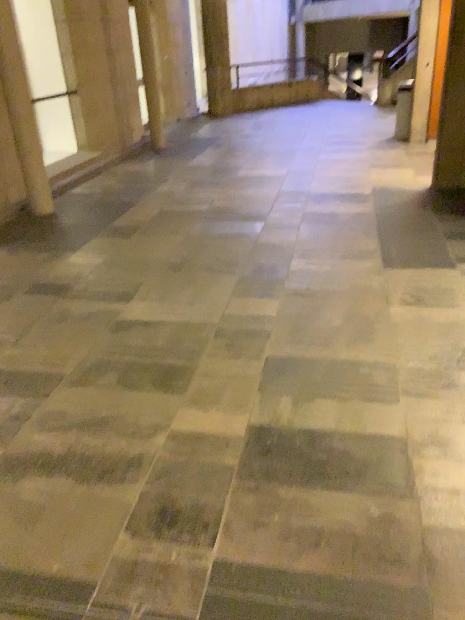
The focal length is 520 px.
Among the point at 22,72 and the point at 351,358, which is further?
the point at 22,72

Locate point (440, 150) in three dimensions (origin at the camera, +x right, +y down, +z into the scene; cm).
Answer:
(188, -138, 464)

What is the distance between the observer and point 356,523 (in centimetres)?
160

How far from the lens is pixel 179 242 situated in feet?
13.3

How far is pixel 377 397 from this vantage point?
2.17 metres

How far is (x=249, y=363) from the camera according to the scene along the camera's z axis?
2449 millimetres

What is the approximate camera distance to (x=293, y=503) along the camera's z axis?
168 cm

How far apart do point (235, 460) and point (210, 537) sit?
34 cm

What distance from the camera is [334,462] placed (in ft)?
6.03

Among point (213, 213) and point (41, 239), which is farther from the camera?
point (213, 213)

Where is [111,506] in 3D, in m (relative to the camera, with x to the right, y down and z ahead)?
(-0.40, 0.67, 1.71)

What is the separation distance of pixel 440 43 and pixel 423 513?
428 centimetres

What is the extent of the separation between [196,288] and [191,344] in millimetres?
675

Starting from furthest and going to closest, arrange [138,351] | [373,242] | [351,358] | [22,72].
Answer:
[22,72]
[373,242]
[138,351]
[351,358]

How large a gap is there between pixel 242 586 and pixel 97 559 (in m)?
0.44

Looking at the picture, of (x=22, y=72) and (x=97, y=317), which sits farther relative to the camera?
(x=22, y=72)

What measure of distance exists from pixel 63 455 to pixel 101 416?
0.25 metres

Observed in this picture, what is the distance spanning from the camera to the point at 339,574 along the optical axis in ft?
4.76

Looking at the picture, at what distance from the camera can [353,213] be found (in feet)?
14.7

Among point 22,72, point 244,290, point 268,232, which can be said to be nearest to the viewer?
point 244,290

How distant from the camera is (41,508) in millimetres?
1723

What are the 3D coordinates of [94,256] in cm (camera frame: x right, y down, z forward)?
(-102, -35, 385)

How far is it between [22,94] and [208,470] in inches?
162
